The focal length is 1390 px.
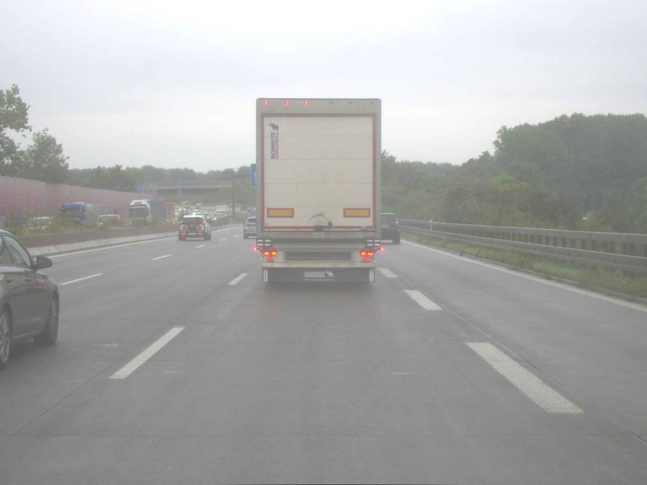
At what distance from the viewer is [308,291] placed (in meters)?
27.8

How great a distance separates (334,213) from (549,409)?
55.2ft

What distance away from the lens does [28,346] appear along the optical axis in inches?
569

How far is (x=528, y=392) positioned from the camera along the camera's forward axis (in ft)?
39.8

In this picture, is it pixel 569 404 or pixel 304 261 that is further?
pixel 304 261

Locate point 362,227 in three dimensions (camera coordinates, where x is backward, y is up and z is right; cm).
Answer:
(-2776, 29, 79)

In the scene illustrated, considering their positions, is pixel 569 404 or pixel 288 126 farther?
pixel 288 126

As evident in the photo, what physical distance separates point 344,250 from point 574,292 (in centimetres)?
474

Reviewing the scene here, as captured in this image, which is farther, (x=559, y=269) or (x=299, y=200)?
(x=559, y=269)

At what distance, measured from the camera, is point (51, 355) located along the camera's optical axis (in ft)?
49.8

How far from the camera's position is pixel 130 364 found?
14.4m

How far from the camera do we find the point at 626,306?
23.6 m

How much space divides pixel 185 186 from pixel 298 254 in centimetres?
263

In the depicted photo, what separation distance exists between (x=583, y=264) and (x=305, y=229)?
10104mm

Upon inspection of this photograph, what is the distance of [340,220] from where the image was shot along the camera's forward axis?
27799mm

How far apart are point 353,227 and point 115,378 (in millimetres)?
14853

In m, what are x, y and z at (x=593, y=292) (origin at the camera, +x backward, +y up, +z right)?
(-27.86, -1.00, 5.43)

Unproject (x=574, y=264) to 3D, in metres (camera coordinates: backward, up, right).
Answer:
(-35.67, -0.57, 6.46)

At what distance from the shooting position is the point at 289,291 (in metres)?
27.8

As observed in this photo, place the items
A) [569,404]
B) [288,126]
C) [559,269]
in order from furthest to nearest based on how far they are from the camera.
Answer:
[559,269], [288,126], [569,404]

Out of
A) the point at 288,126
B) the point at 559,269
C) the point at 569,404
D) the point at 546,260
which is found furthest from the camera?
the point at 546,260

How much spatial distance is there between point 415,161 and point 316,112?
221 centimetres

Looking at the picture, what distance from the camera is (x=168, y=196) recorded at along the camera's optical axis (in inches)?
1090
